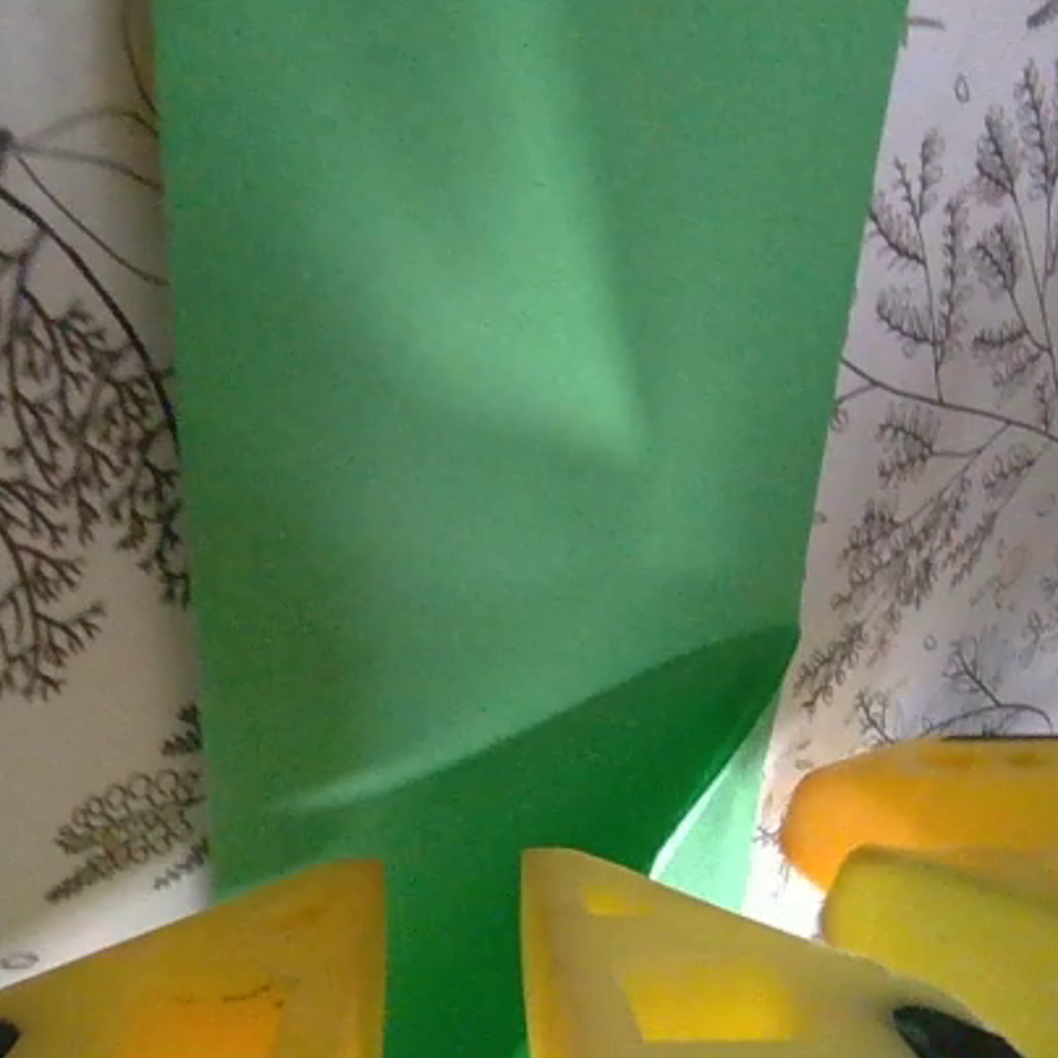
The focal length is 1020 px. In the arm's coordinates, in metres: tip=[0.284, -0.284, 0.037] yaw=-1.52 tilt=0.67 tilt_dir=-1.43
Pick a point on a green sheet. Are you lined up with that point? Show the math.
Green sheet: at (517, 168)
Spot straight below the gripper: (338, 800)
Gap right in the picture: about 0.022 m
Gap up in the picture: about 0.062 m
Picture right, in the arm's axes = (cos(yaw), sin(yaw)) = (cos(-1.52), sin(-1.52)) = (0.051, -0.999)
Picture up, in the arm's axes = (-sin(yaw), cos(yaw)) = (0.999, 0.051)
Move = gap right * picture right + gap up * picture up = 0.022 * (0.051, -0.999) + 0.062 * (0.999, 0.051) = (0.063, -0.019) m
Target = tip + move = (0.284, -0.284) + (0.063, -0.019) = (0.347, -0.303) m
Distance to move = sqrt(0.063^2 + (-0.019)^2) = 0.066 m
Lined up (within 0.02 m)? 0.066 >= 0.02, so no
